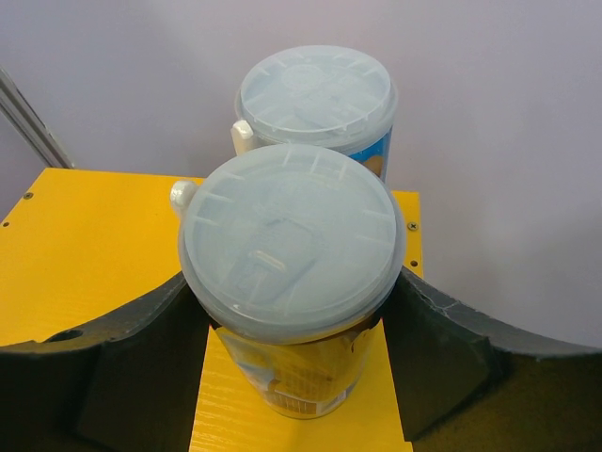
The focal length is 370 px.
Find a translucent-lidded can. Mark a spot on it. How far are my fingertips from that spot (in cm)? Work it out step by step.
Where the fingertips would meet: at (296, 268), depth ≈ 14.9 cm
Translucent-lidded can: at (292, 239), depth ≈ 10.1 cm
Forward = object depth - fingertip depth = 10.1 - 14.9 = -4.8 cm
Right of the fingertips ≈ -0.1 cm
Down from the fingertips ≈ -1.3 cm
Total distance = √(forward² + right² + down²) = √((-4.8)² + (-0.1)² + (-1.3)²) = 5.0 cm
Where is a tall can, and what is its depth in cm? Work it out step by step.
Position in the image: (326, 96)
Edge pixels: (239, 91), (393, 119)
Span in the image = √((393 - 239)² + (119 - 91)²) = 157 px
Actual span ≈ 6.2 cm
Distance from the camera = focal length · actual span / span in the image = 370 · 6.2 / 157 = 14.6 cm
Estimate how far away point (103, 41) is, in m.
0.425
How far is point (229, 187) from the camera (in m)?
0.112
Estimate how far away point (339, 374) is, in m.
0.137
